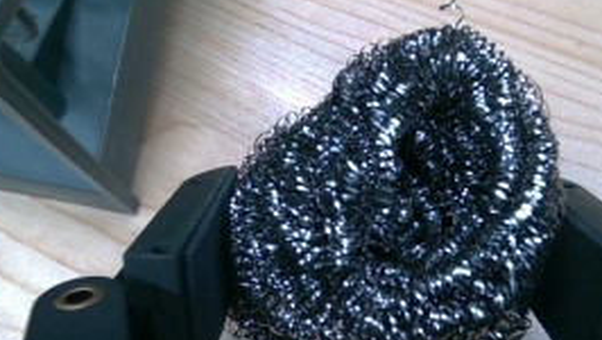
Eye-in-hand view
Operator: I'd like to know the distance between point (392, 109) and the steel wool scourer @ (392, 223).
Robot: 0.018 m
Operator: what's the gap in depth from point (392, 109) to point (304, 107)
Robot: 0.057 m
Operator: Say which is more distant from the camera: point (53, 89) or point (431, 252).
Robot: point (53, 89)
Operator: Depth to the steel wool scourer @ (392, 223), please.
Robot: 0.073 m
